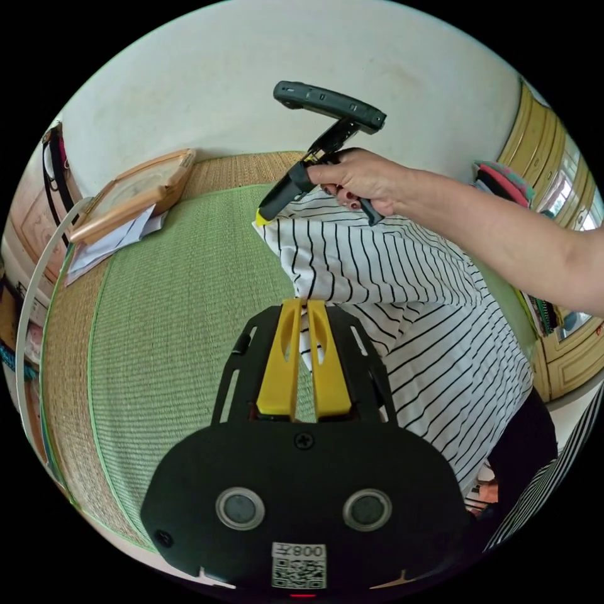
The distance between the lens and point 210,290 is 11 inches.
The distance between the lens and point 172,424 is 7 inches.
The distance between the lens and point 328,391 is 3 inches.
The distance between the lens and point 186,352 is 9 inches.
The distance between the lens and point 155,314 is 9 inches.
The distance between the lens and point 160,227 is 12 inches.
